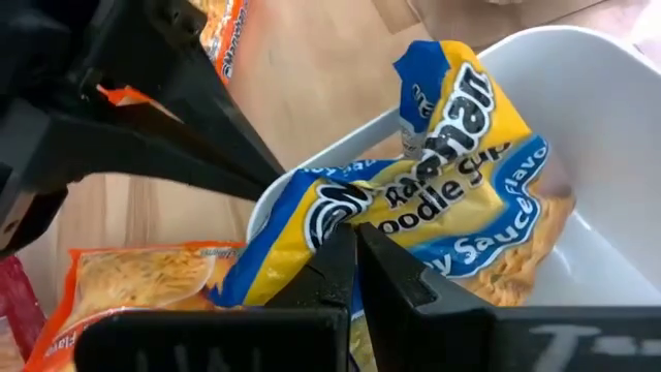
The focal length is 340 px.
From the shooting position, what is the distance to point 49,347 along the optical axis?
17.3 cm

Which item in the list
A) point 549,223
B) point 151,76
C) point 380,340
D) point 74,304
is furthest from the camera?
point 74,304

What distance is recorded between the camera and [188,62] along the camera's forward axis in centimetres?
10.3

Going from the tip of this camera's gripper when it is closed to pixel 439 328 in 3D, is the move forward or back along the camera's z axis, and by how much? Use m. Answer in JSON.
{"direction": "back", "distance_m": 0.059}

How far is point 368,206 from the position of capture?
0.349 ft

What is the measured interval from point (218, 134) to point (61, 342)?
150mm

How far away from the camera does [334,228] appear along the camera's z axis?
10.0 cm

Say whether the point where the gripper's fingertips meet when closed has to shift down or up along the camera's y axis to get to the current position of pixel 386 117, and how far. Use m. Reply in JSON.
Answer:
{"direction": "up", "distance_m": 0.042}

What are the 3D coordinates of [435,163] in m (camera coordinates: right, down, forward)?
(0.033, -0.007, 0.105)

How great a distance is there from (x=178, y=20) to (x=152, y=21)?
0.059 ft

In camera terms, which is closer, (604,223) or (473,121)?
(473,121)

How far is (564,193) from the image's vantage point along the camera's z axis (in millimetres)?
154

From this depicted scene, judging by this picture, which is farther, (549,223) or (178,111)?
(549,223)

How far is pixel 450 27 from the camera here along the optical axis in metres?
0.22

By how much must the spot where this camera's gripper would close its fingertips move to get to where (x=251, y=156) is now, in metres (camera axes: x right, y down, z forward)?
(-0.038, -0.029, 0.009)

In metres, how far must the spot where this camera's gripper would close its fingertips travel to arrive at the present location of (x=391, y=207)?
0.01

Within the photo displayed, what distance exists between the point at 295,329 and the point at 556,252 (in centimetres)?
16.3

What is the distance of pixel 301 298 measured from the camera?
0.06 meters

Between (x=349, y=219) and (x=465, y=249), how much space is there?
44 millimetres

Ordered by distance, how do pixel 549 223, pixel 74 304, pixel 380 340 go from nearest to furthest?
1. pixel 380 340
2. pixel 549 223
3. pixel 74 304

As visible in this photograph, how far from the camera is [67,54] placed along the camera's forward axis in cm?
9.9

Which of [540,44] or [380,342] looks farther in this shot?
[540,44]

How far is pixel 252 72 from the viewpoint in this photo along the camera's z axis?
0.836 feet

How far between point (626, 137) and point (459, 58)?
0.07m

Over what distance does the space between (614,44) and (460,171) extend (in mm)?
63

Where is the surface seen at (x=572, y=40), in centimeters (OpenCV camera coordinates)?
(8.2, -4.9, 11.3)

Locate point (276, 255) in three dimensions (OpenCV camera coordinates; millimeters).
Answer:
(-15, 19, 92)
